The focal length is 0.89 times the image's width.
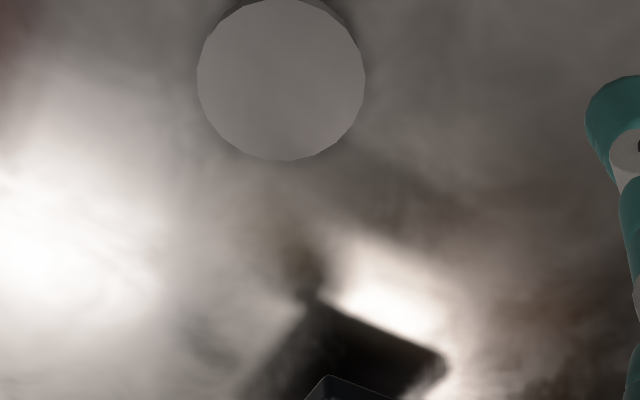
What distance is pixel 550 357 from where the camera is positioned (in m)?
0.352

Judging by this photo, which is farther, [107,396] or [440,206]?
[107,396]

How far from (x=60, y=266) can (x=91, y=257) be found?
0.70 inches

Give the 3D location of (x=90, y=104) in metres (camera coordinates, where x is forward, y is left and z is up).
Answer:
(0.254, 0.102, 0.042)

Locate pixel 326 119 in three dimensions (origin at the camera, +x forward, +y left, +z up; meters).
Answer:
(0.246, -0.003, 0.035)

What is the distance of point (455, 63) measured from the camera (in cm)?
25.3

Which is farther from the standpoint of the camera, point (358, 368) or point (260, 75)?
point (358, 368)

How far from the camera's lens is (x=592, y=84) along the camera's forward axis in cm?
26.1

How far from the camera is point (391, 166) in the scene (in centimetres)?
27.7

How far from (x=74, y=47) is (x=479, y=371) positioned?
0.947 ft

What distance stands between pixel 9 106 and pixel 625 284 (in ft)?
1.087

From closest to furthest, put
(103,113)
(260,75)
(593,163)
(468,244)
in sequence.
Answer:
(260,75) → (103,113) → (593,163) → (468,244)

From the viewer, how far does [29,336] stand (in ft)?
1.054

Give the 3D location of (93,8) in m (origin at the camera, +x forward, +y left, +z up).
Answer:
(0.233, 0.092, 0.078)

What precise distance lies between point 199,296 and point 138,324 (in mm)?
41

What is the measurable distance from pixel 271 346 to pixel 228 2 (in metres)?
0.195

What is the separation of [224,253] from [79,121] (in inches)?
3.77

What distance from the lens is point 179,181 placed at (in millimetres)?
276

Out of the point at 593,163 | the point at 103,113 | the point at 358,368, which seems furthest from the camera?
the point at 358,368

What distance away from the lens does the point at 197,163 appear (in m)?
0.271

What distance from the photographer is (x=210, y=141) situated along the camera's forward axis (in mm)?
266

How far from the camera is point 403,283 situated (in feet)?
1.035

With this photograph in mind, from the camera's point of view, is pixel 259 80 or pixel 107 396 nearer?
pixel 259 80
